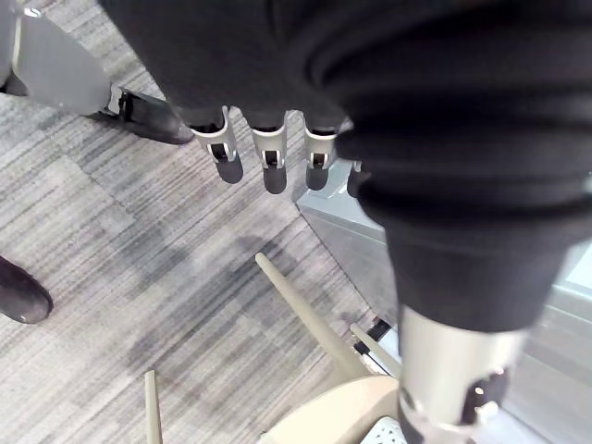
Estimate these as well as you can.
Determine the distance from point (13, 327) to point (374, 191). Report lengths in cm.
73.0cm
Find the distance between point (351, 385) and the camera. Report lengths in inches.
11.4in
